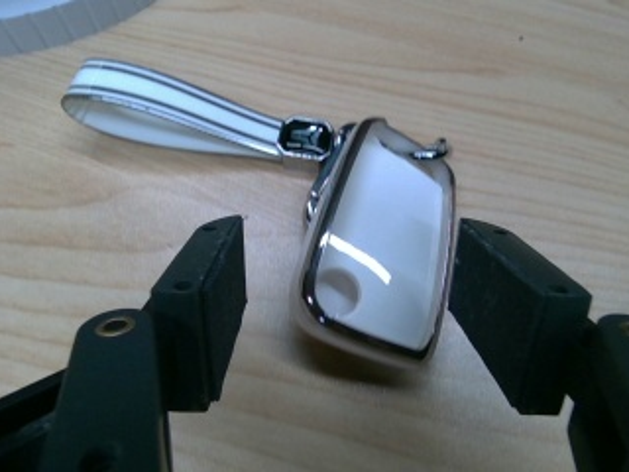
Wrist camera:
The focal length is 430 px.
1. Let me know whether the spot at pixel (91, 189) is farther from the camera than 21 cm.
no
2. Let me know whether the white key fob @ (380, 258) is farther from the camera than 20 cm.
no
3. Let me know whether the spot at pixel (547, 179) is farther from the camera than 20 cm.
no
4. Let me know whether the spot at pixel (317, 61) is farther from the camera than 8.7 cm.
yes
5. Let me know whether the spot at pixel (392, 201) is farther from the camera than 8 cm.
yes
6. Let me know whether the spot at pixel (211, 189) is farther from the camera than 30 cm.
no
